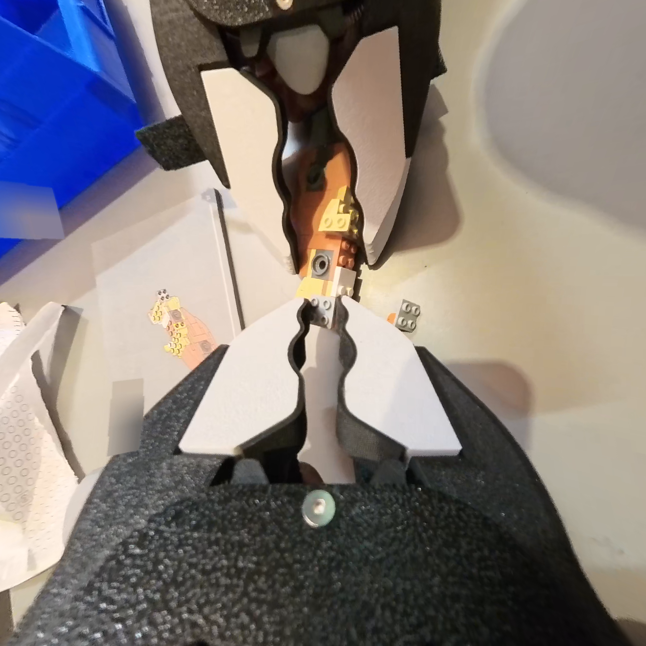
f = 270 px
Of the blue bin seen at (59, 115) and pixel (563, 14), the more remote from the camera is the blue bin seen at (59, 115).
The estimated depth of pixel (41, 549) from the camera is 0.217 m.
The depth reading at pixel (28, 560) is 0.216 m.
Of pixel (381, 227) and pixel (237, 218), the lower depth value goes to pixel (381, 227).
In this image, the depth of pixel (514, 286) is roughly 0.142 m.
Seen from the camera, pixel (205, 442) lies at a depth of 0.064 m.
